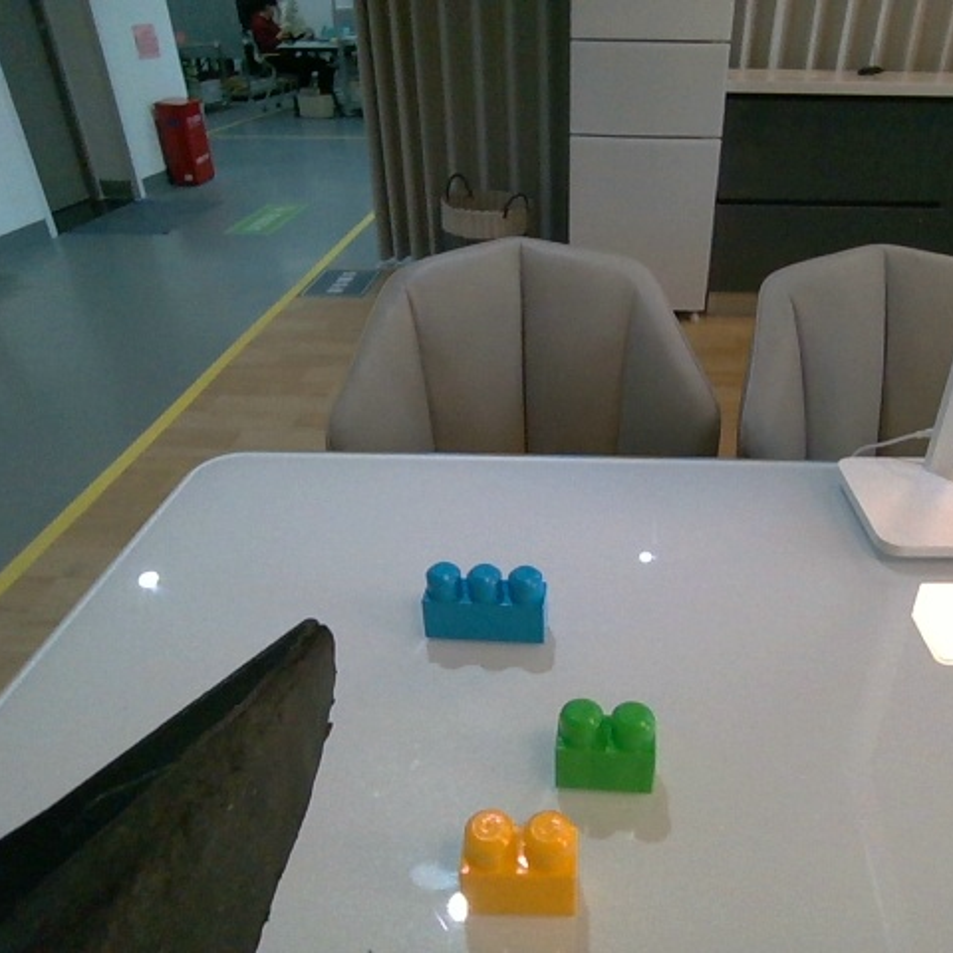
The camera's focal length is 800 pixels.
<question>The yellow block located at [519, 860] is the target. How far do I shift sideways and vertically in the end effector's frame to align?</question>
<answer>It's 42 mm left and 313 mm down.</answer>
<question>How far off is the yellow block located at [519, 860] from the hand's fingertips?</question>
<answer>Close to 367 mm.</answer>
